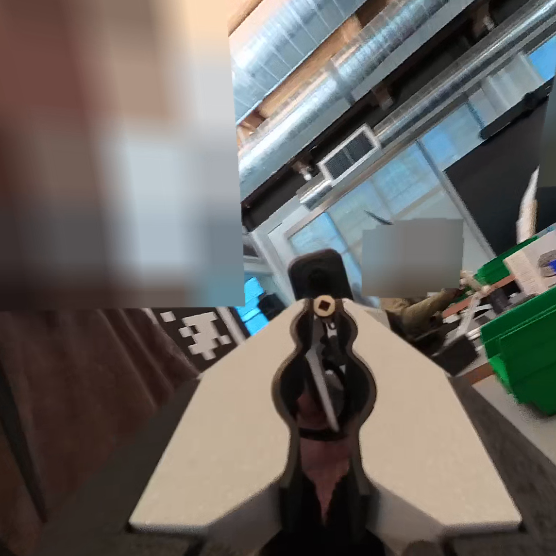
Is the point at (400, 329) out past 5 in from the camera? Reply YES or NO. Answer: YES.
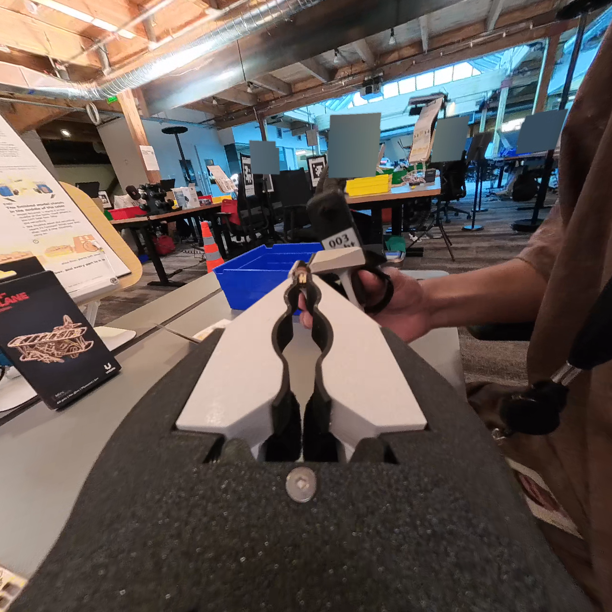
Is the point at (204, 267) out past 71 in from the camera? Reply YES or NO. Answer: YES.
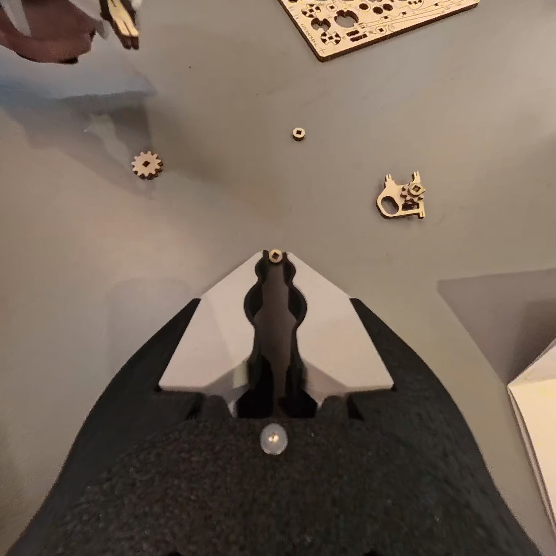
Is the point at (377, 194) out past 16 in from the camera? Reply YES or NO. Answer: NO.
